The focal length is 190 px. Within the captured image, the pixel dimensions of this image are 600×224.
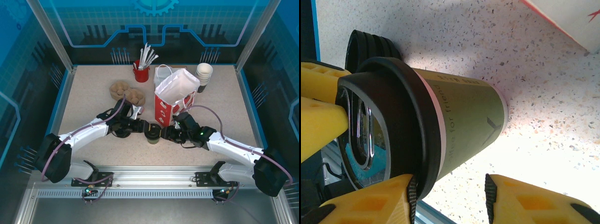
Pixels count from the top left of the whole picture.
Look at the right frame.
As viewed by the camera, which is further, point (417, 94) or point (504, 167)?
point (504, 167)

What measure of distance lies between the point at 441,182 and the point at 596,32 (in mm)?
216

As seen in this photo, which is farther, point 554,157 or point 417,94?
point 554,157

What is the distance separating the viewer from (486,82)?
7.14 inches

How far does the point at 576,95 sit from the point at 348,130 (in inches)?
6.21

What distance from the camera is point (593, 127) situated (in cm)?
13.4

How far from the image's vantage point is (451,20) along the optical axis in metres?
0.207

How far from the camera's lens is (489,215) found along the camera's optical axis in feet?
0.300

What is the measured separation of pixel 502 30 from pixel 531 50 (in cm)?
3.3

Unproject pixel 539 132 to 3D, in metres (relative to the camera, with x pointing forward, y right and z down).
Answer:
(0.159, 0.072, 0.017)

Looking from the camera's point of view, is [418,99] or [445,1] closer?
[418,99]

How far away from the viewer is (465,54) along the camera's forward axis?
7.86 inches

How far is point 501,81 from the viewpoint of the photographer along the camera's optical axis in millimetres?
176

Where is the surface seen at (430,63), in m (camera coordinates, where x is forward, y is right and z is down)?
(0.236, -0.024, -0.060)

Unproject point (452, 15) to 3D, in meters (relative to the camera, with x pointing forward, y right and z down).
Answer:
(0.206, 0.002, -0.102)

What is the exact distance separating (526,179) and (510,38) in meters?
0.124

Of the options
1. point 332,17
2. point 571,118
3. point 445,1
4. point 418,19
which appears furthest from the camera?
point 332,17

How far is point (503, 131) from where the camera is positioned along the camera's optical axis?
18.0 centimetres

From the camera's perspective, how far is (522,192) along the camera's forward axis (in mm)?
71

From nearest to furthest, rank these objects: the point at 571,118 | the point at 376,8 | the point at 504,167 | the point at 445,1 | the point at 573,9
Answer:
the point at 573,9, the point at 571,118, the point at 504,167, the point at 445,1, the point at 376,8

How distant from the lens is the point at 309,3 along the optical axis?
22.40 inches

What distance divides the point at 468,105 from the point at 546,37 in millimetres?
84

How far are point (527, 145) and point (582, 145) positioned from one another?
0.134 feet
